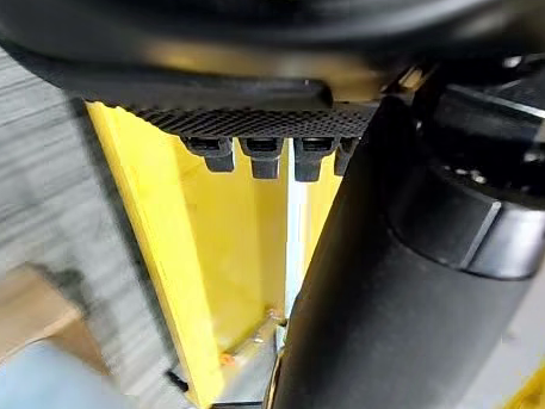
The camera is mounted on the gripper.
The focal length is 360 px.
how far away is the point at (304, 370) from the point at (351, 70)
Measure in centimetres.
6.2 cm

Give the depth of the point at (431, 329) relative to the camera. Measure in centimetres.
6.2 cm

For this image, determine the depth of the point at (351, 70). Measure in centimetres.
5.4 cm

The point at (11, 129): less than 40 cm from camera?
Nope

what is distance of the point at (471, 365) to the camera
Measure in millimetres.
66 mm

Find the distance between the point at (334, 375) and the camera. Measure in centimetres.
7.3 cm

